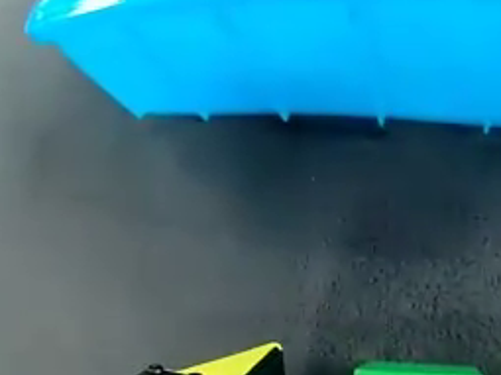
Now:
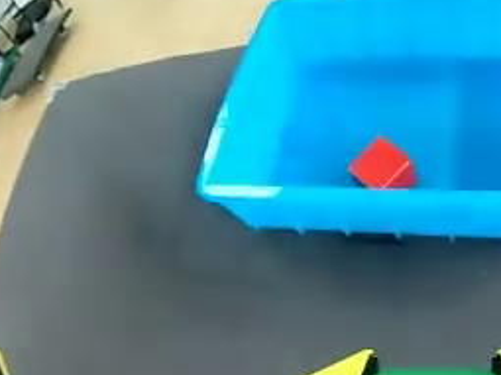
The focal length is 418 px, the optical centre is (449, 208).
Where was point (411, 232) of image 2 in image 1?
[406, 115]
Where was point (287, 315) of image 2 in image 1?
[169, 273]
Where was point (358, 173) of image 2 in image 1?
out of view
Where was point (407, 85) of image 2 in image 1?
out of view
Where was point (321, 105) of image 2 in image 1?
out of view
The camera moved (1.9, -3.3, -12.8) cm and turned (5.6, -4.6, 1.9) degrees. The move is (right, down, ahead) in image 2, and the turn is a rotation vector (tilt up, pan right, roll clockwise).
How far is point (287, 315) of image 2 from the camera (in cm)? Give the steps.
Match in image 1: (169, 273)
Lens distortion: too large to triangulate
Depth ≈ 25.4 cm
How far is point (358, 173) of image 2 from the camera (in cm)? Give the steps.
Match in image 1: out of view, so can't triangulate
Depth ≈ 25.1 cm
